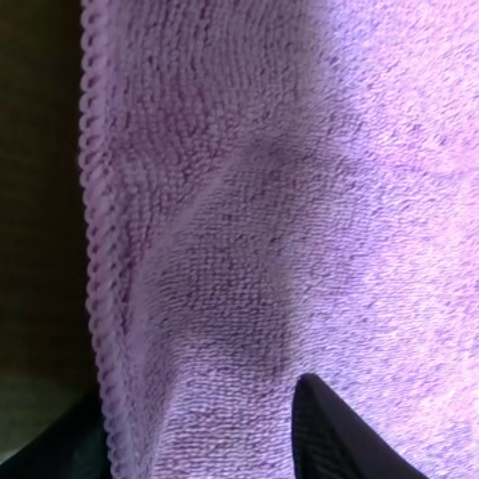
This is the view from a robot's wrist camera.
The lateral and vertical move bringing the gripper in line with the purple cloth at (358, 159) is 38 mm to the right and 43 mm up.
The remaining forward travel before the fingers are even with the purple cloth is 36 mm.
